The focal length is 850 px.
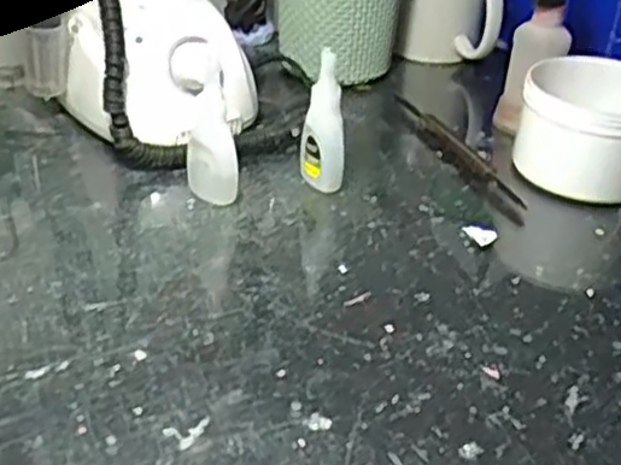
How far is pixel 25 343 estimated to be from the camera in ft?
1.258

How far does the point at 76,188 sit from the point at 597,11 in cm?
37.8

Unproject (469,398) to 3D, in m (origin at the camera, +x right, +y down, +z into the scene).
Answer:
(0.069, 0.072, 0.369)

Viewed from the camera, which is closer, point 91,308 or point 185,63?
point 91,308

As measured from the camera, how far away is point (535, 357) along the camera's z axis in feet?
1.297

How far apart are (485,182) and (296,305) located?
17.2 cm

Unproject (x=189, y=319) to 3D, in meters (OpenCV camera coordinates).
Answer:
(-0.057, 0.042, 0.403)

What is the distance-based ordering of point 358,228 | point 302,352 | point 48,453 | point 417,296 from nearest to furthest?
point 48,453, point 302,352, point 417,296, point 358,228

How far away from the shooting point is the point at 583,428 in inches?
14.03

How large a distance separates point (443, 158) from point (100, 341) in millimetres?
265

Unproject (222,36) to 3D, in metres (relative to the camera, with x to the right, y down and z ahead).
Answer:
(-0.056, -0.125, 0.540)

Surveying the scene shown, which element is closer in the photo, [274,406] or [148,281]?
[274,406]

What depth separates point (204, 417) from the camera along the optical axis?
351 millimetres

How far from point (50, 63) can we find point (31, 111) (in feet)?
0.177

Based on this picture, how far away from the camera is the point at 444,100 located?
2.275 feet

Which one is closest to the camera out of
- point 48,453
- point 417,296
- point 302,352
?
point 48,453

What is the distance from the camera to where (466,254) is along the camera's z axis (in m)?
0.460

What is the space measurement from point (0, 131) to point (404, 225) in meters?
0.272

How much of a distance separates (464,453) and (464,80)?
0.412 metres

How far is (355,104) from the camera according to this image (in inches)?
24.30

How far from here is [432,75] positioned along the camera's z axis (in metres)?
0.694

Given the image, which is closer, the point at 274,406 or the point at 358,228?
the point at 274,406

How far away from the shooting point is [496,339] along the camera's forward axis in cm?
40.4
